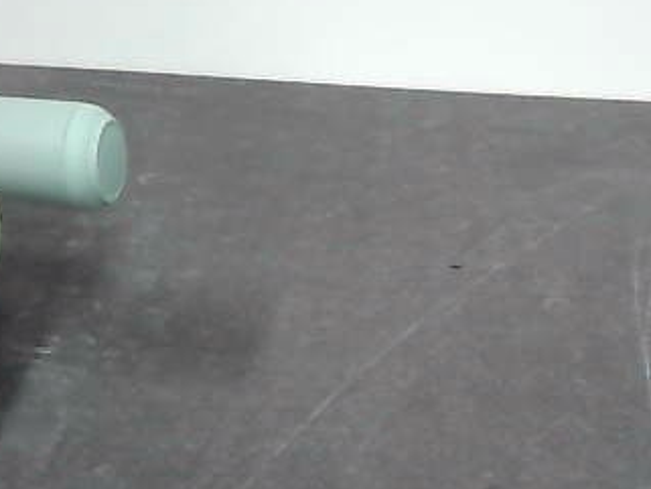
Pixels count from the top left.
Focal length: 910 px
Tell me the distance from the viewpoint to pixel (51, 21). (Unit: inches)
28.4 inches
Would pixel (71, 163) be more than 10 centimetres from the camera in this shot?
yes
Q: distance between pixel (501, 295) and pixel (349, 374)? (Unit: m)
0.103 metres
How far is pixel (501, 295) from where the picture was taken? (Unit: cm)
44.1 centimetres
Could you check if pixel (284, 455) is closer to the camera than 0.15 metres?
no
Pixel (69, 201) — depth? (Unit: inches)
11.0 inches
